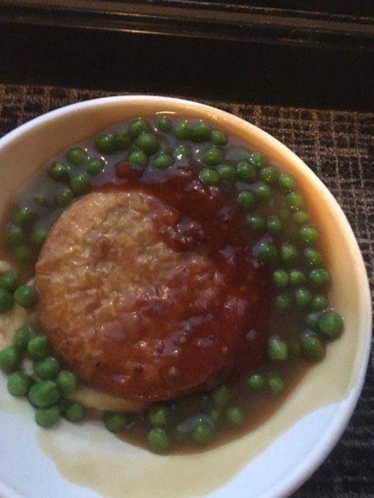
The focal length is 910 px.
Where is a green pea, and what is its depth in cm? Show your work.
Location: (44, 394)
Edge pixels: (29, 399), (57, 388)
Apparent size = √((57 - 29)² + (399 - 388)²) = 30 px
True size ≈ 1.1 cm
Depth = focal length · true size / apparent size = 910 · 1.1 / 30 = 33.4 cm
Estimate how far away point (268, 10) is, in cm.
40.2
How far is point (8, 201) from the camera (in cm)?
35.0
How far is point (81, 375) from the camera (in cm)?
33.3
